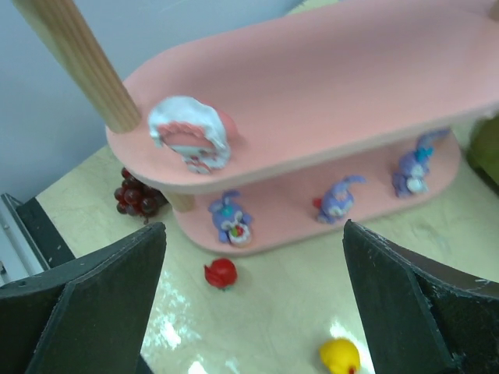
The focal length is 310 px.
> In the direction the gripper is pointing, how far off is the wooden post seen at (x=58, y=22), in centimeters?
11.1cm
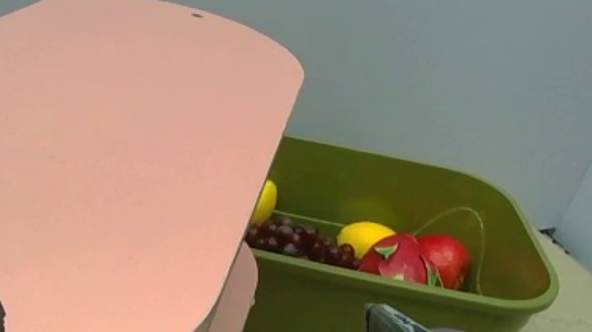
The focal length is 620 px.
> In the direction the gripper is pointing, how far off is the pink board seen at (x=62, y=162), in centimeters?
9.3cm
